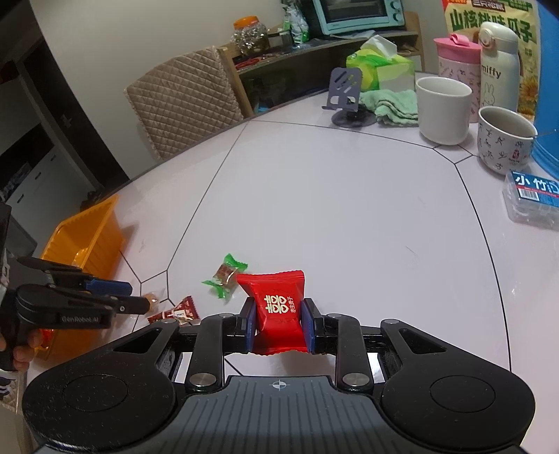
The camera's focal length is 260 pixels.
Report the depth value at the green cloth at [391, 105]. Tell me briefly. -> 350 millimeters.
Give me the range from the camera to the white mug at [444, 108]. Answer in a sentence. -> It's 257 millimeters away.
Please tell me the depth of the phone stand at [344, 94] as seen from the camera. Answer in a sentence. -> I'd estimate 367 millimeters.
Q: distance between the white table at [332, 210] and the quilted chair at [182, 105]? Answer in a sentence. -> That's roughly 973 millimeters.
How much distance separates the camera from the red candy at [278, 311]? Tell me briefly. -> 132 millimeters.
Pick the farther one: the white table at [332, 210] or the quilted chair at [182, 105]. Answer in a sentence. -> I'd go with the quilted chair.
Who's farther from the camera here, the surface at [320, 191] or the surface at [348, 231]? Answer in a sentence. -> The surface at [320, 191] lies farther out.
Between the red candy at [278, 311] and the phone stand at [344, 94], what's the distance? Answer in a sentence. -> The distance is about 377 millimeters.
